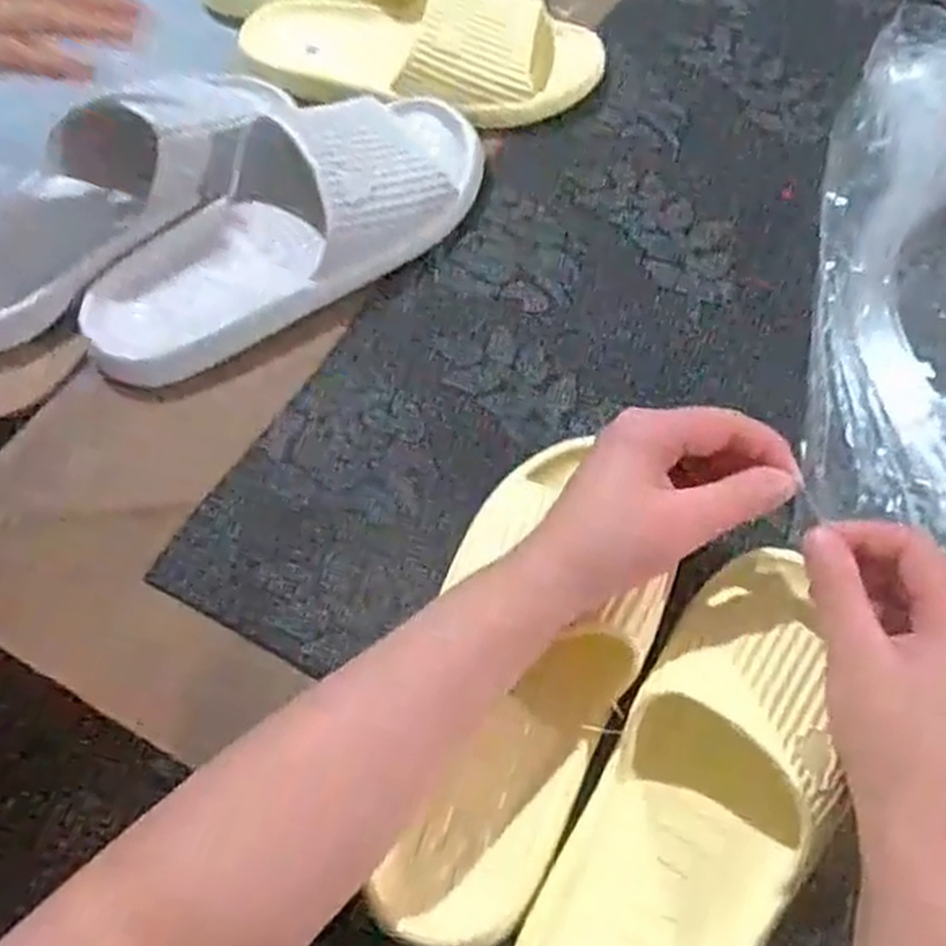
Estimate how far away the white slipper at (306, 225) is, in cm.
57.3
